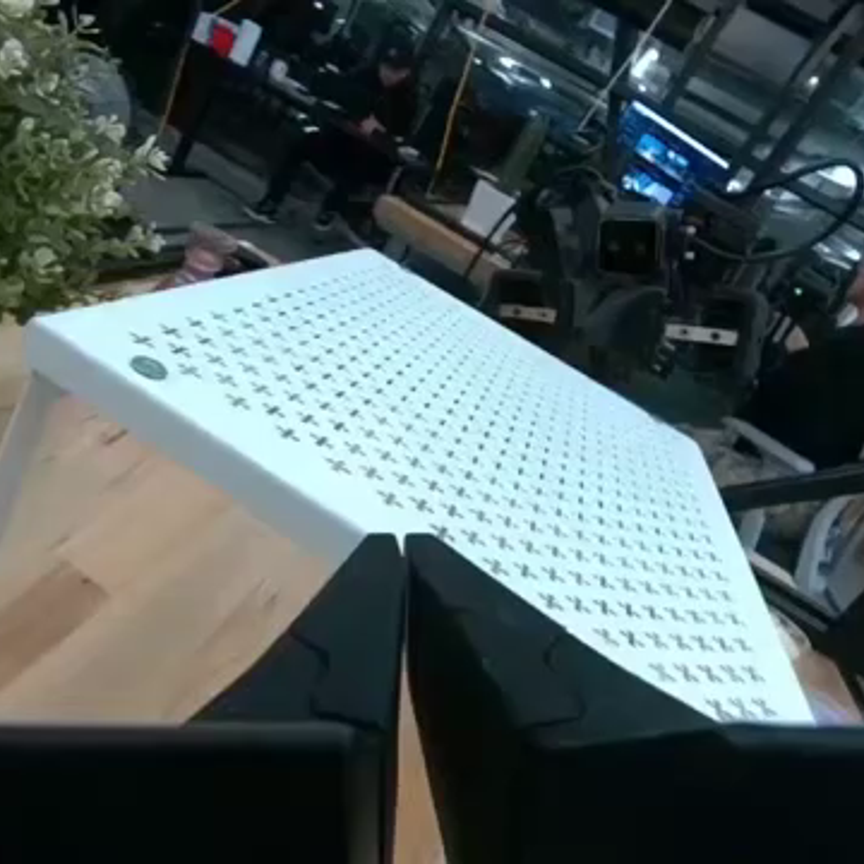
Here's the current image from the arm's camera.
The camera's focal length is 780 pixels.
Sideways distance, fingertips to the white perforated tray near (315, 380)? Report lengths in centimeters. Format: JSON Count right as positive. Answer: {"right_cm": -1.6}
